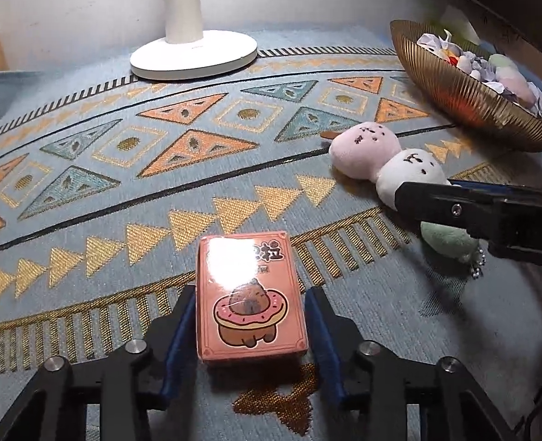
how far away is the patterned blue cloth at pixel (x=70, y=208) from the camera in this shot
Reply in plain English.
149 mm or so.
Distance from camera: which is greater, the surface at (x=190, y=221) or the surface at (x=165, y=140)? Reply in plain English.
It's the surface at (x=165, y=140).
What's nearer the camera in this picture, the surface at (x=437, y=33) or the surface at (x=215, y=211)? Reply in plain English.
The surface at (x=215, y=211), it seems.
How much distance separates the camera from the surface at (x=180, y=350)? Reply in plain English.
It's about 82 mm away.
